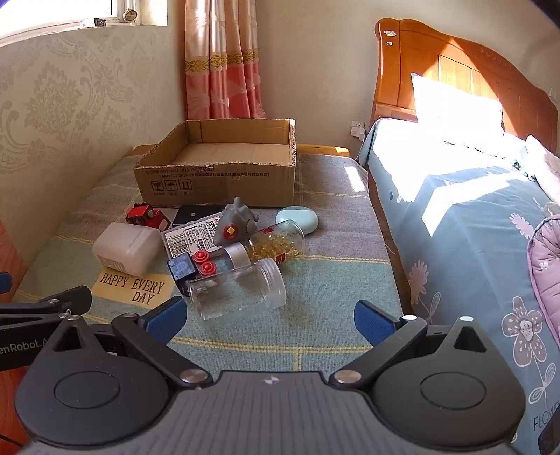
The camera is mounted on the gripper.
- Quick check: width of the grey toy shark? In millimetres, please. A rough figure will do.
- Somewhere near 59mm.
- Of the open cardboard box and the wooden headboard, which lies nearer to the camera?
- Looks like the open cardboard box.
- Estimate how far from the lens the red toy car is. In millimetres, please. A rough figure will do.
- The depth is 316mm.
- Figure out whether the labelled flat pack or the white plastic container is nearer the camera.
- The white plastic container is closer.
